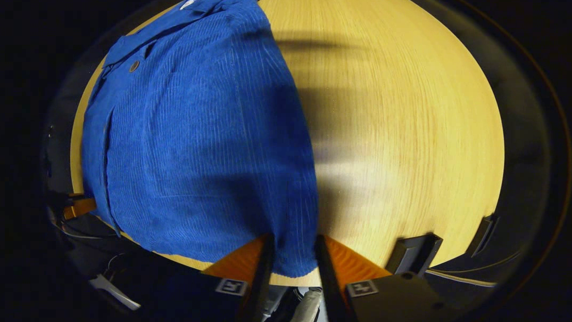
What is the depth value of the point at (342, 283)? I need it in centimeters. No need to be exact. Answer: 6 cm.
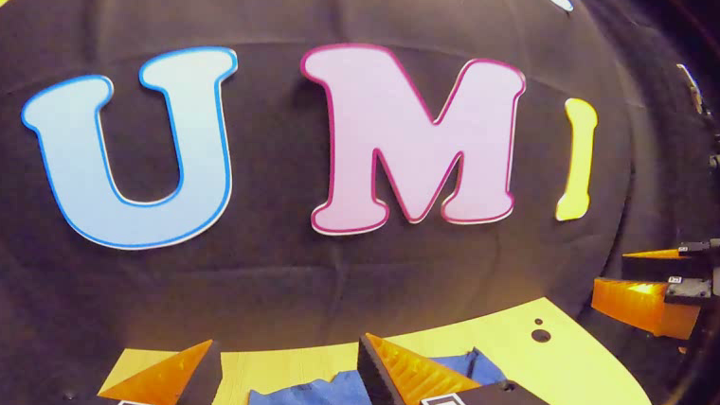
What is the depth value of the point at (117, 42)? I need it in centimeters. No need to be exact. Answer: 24 cm.
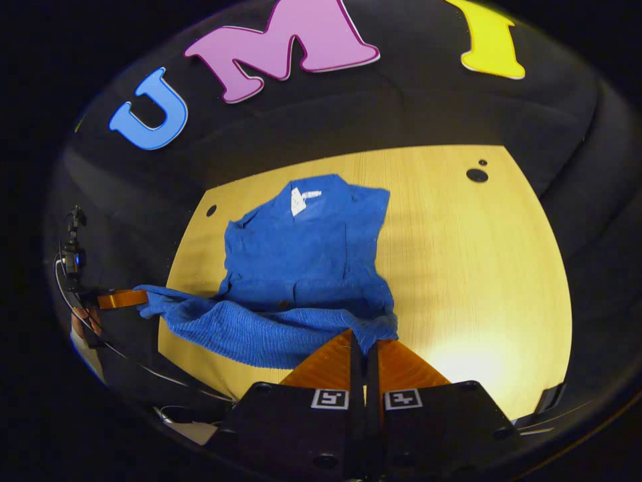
What is the depth value of the point at (348, 198)? I need it in centimeters. No need to be exact. Answer: 48 cm.
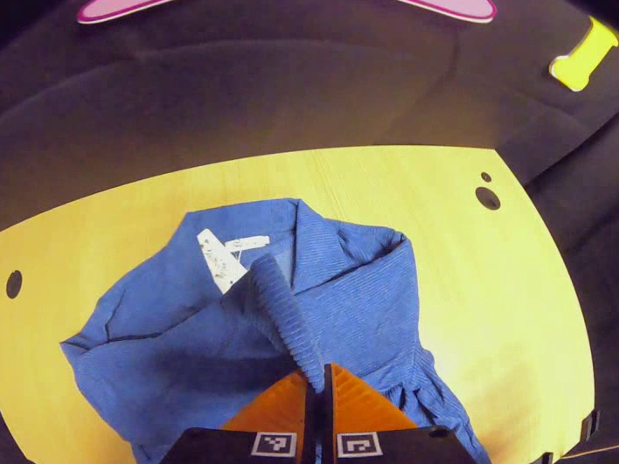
What is the depth value of the point at (307, 294)? I need it in centimeters. No need to be exact. Answer: 33 cm.
